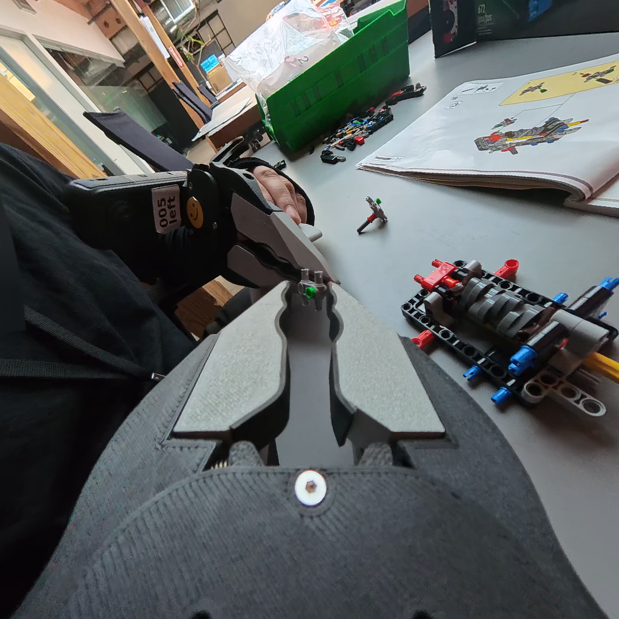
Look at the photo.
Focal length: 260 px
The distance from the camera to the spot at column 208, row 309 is 1.066 m.
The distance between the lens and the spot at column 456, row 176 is 0.243 m.
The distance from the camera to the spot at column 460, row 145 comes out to 0.274 m.
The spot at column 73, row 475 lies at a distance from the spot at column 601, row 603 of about 0.271 m.
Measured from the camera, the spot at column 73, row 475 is 0.175 m away.
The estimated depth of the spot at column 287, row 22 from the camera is 0.525 m.
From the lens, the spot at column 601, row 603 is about 0.087 m away.
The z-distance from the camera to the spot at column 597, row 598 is 0.088 m.
